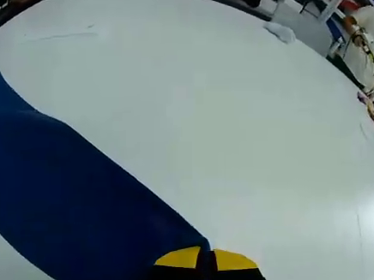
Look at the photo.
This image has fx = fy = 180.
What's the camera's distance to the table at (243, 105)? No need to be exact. 21 centimeters
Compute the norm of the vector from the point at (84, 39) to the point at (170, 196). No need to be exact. 29 centimeters
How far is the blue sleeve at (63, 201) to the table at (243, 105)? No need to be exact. 21 centimeters
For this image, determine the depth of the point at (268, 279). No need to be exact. 10 centimeters
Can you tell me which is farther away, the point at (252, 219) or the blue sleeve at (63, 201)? The point at (252, 219)
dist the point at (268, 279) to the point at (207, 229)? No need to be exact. 7 centimeters
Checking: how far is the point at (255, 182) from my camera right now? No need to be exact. 15 centimeters
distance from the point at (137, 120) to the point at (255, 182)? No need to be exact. 12 centimeters
